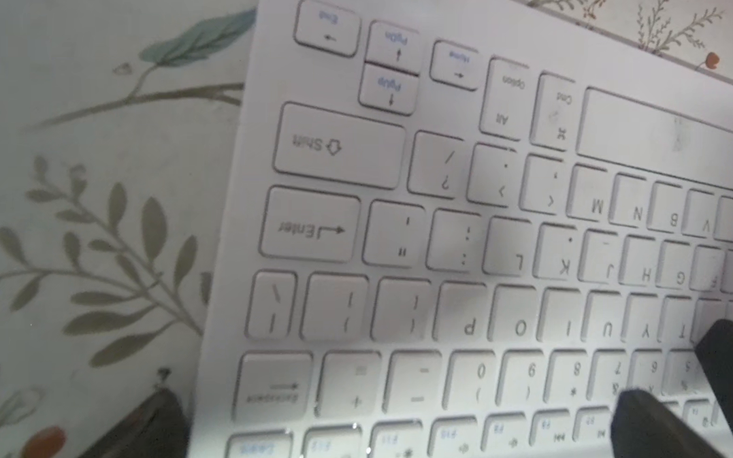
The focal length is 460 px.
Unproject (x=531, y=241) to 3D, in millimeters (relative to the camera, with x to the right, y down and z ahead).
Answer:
(44, 3, 119)

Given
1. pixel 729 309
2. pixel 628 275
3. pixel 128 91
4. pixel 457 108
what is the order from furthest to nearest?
1. pixel 729 309
2. pixel 628 275
3. pixel 457 108
4. pixel 128 91

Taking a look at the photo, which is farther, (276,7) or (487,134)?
(487,134)

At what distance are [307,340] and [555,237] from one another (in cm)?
6.9

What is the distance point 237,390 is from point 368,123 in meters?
0.058

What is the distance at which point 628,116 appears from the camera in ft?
0.419

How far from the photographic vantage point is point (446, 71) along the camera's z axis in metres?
0.107

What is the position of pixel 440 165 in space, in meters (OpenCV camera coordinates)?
(0.018, -0.015, 0.109)

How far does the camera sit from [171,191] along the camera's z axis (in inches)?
3.69

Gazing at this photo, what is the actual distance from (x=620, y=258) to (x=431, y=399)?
6.8 centimetres

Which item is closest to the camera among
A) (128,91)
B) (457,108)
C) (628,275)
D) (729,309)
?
(128,91)

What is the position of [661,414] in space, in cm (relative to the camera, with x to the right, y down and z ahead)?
(5.4, 3.2, 8.4)

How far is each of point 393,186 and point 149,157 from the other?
0.162ft

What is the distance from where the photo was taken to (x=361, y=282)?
0.343 feet

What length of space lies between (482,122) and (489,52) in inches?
0.67

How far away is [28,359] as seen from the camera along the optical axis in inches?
3.67

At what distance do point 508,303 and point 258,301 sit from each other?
0.204 feet

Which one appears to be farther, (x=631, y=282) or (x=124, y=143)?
(x=631, y=282)

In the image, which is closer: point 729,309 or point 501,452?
point 501,452

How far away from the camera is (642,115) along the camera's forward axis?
12.9 centimetres

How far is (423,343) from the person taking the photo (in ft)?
0.367

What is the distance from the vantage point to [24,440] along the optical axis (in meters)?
0.095

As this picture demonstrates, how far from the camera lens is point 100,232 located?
9.2 centimetres
